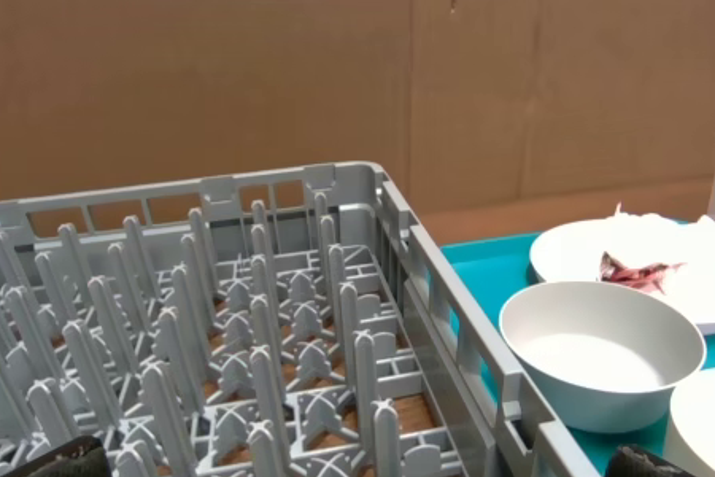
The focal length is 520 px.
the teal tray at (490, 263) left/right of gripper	Right.
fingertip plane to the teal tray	0.393 meters.
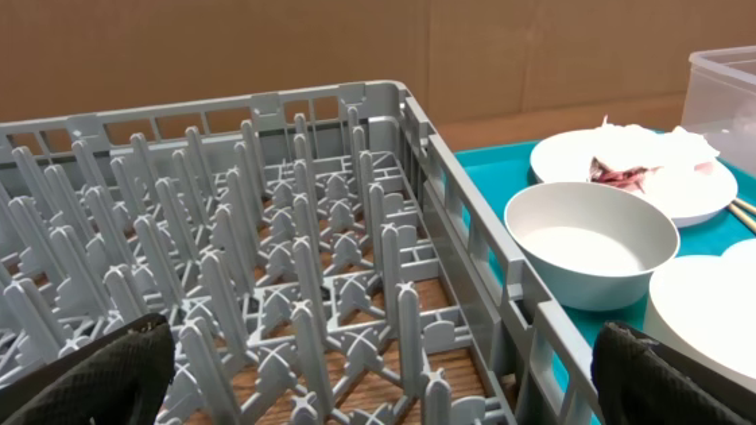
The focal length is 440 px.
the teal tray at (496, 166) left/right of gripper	Right.
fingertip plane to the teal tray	0.394 meters.
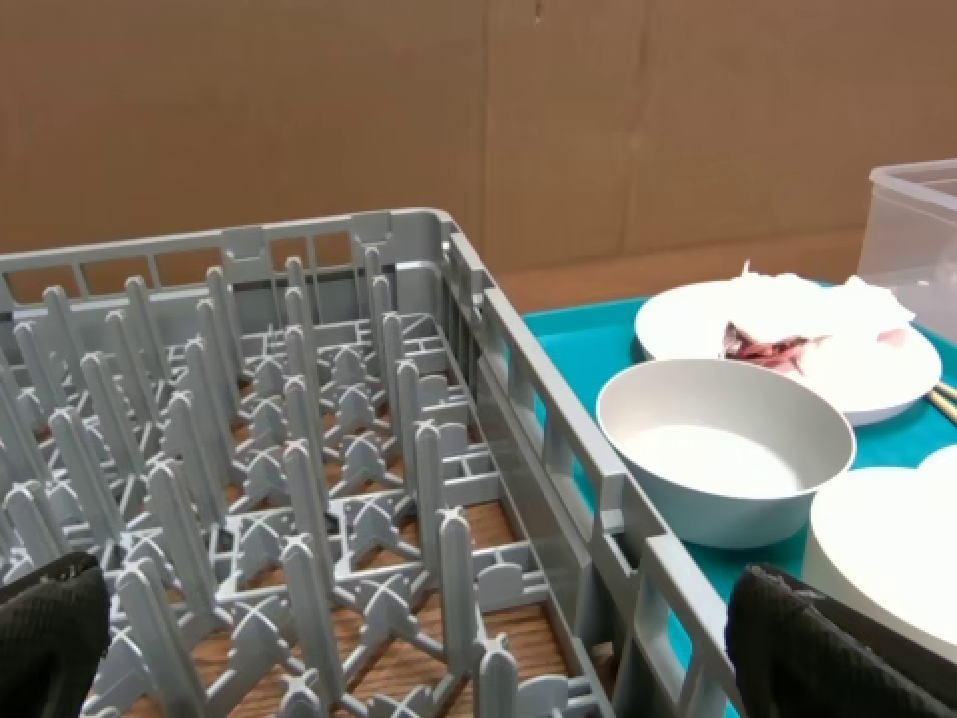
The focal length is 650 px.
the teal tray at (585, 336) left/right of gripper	Right.
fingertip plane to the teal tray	0.394 meters.
